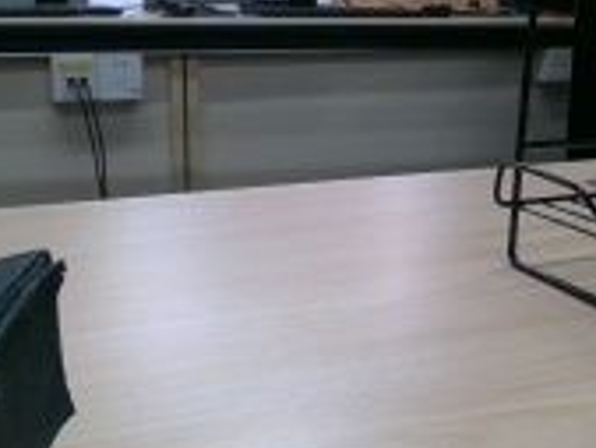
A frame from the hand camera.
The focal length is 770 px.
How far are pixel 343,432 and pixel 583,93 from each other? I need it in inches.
Approximately 55.5 in.
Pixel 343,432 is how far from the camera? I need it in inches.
9.8 in from the camera.
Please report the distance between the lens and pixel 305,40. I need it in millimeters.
Roughly 1365 mm from the viewpoint.
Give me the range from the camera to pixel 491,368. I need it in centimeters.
29.4 cm from the camera.
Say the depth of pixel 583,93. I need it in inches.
I'd say 59.5 in.
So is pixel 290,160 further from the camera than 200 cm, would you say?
no
